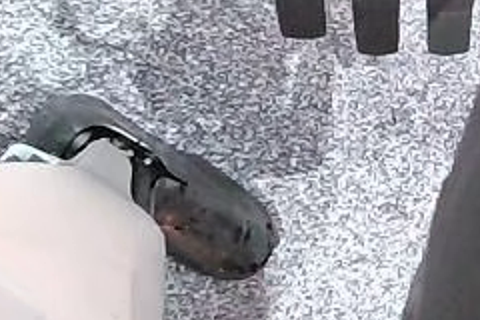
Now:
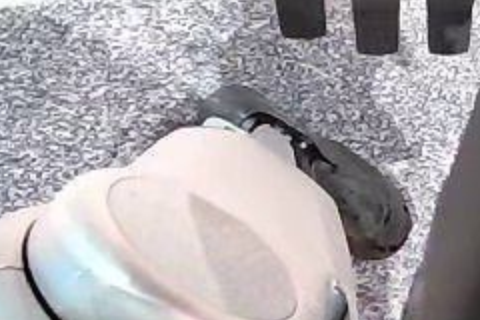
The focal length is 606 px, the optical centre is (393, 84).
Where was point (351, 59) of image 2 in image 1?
[212, 65]
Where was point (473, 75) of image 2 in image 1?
[344, 81]
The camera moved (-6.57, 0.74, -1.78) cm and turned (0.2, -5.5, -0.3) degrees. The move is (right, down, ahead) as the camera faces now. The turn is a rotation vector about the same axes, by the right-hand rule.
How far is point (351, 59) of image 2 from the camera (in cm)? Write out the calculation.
In image 1: (212, 65)
Lens distortion: small
Without the rotation = (212, 65) rotated by (-0.2, 5.5, 0.3) degrees = (274, 67)
Parallax in x = 274 - 351 = -77 px
Pixels from centre = 274 - 393 = -119 px
Depth = (focal length * move right - pixels from centre * move ahead) / parallax = (606 * (-6.57) - (-119) * (-1.78)) / (-77) = (-3981.42 - 211.82) / (-77) = -4193.24 / (-77) = 54.5 cm
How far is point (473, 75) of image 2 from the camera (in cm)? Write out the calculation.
In image 1: (344, 81)
Lens distortion: small
Without the rotation = (344, 81) rotated by (-0.2, 5.5, 0.3) degrees = (402, 83)
Parallax in x = 402 - 473 = -71 px
Pixels from centre = 402 - 393 = 9 px
Depth = (focal length * move right - pixels from centre * move ahead) / parallax = (606 * (-6.57) - 9 * (-1.78)) / (-71) = (-3981.42 - (-16.02)) / (-71) = -3965.4 / (-71) = 55.9 cm
